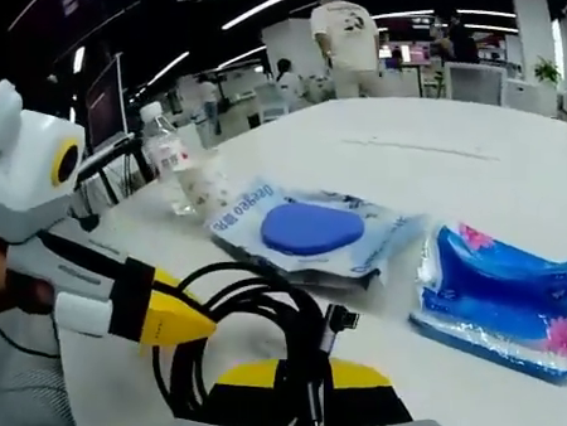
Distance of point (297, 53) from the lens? 195.9 inches
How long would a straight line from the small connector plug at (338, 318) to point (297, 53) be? 235.7 inches
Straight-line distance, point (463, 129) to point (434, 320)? 19.5 inches
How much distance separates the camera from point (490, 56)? 134.4 inches
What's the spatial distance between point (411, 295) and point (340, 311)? 3.1 inches
